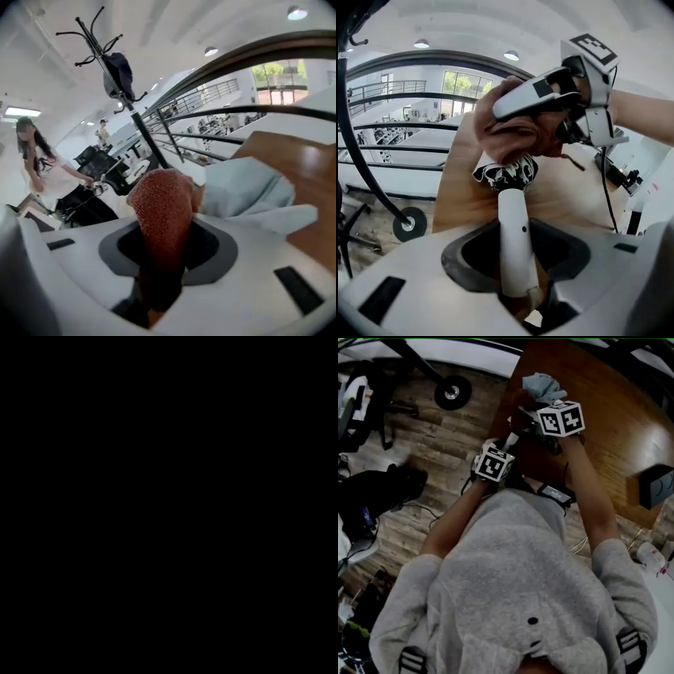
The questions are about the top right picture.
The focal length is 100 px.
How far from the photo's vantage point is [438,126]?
52.4cm

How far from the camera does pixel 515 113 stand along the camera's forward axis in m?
0.117

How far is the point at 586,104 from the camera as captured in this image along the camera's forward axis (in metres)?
0.091

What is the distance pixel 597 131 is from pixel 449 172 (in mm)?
225

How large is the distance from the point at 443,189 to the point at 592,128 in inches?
8.61

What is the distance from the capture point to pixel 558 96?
9.5 centimetres

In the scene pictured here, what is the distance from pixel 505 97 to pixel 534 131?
58 mm

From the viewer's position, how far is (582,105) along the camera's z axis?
97 mm

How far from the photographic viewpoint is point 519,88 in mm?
104

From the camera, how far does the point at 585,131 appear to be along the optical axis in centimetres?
10.3

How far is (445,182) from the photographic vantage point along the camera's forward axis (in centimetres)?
13.8

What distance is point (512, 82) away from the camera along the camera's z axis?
115 millimetres

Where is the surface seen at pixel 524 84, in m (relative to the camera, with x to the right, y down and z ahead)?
(0.021, -0.105, 0.101)

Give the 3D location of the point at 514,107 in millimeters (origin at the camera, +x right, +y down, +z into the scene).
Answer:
(9, -76, 114)

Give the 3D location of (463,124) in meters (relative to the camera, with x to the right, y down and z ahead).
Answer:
(-0.143, -0.144, 0.308)

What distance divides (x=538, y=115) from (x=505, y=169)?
8.2cm
